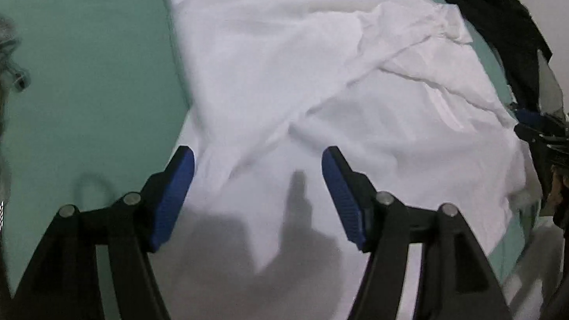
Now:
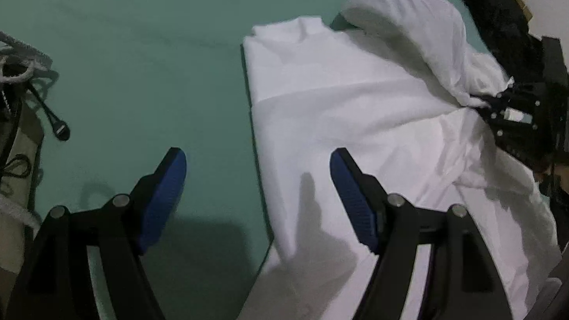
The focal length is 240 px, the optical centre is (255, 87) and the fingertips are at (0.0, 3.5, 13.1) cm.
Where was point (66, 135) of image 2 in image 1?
[24, 85]
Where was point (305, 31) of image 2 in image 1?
out of view
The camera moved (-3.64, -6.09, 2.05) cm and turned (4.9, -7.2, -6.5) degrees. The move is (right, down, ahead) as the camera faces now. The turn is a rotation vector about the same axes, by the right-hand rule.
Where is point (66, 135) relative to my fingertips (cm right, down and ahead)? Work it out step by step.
In image 1: (24, 85)
Lens distortion: too large to triangulate
Depth ≈ 13.7 cm
Right of the camera ≈ -14.3 cm
Down from the camera ≈ 3.6 cm
From the fingertips = (right, down, depth) − fingertips = (-14.3, 3.6, 13.7) − (0.0, 3.5, 13.1) = (-14.3, 0.1, 0.6) cm
Between the fingers? no
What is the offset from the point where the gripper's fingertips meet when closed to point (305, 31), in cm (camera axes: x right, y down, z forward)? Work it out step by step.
In image 1: out of view, so can't triangulate
Depth ≈ 23.9 cm
Right of the camera ≈ 5.1 cm
Down from the camera ≈ -5.7 cm
From the fingertips = (right, down, depth) − fingertips = (5.1, -5.7, 23.9) − (0.0, 3.5, 13.1) = (5.1, -9.2, 10.8) cm
Between the fingers? no
